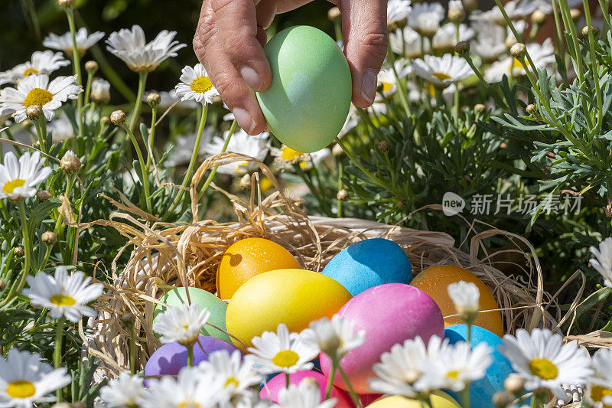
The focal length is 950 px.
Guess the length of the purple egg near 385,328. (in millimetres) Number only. 56
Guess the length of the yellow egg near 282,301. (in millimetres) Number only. 57
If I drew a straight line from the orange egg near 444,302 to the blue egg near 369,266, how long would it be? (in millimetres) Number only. 44
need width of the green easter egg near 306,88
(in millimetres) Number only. 45
